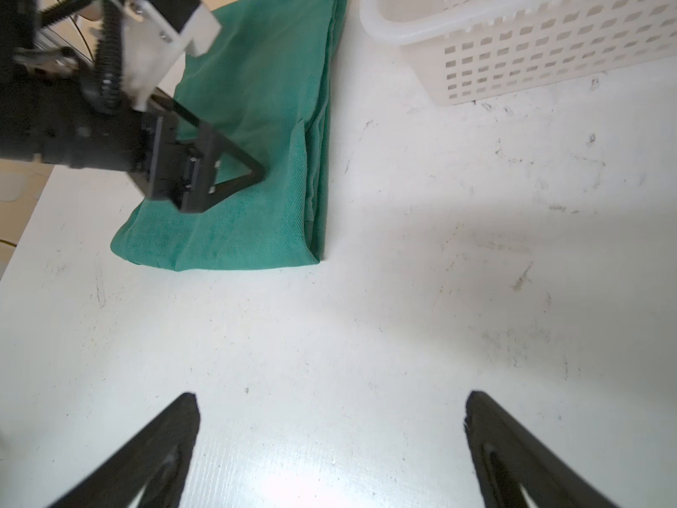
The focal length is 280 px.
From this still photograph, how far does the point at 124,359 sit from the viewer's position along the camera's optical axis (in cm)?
30.9

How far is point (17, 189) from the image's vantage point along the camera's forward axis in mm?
538

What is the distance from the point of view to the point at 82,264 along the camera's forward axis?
390mm

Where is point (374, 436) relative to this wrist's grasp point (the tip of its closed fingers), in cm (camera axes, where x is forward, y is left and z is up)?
(10.7, -2.9, -7.0)

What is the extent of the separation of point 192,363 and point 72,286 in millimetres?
262

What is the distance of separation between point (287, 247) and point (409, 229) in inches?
4.15

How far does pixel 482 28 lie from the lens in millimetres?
164

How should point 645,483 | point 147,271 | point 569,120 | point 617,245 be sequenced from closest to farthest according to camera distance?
point 645,483 < point 617,245 < point 569,120 < point 147,271

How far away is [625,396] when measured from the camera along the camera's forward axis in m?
0.165

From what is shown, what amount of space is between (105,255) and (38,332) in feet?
0.456

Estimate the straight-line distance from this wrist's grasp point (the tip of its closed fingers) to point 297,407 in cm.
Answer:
14.9

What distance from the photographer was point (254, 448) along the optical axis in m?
0.229

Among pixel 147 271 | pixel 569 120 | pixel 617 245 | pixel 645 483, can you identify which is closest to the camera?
pixel 645 483

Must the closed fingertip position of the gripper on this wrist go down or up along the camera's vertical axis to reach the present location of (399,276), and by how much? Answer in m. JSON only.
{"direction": "up", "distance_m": 0.032}

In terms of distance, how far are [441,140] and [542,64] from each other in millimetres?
78

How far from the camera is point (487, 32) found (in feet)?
0.547

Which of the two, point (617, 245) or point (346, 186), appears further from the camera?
point (346, 186)

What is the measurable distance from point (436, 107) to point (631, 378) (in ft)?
0.735

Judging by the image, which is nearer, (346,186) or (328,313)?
(328,313)

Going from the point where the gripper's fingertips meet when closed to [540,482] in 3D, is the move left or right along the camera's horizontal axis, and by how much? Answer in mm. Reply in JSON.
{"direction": "right", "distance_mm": 49}

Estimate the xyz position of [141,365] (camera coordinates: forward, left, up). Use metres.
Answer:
(0.298, 0.211, -0.111)

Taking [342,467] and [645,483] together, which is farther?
[342,467]

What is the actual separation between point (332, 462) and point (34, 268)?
0.545 meters

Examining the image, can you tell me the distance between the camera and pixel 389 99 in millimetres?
280

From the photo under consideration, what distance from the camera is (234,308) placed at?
27.5cm

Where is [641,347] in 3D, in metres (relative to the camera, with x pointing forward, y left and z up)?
(0.169, -0.171, -0.050)

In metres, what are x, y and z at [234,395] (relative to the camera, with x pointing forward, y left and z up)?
(0.249, 0.092, -0.116)
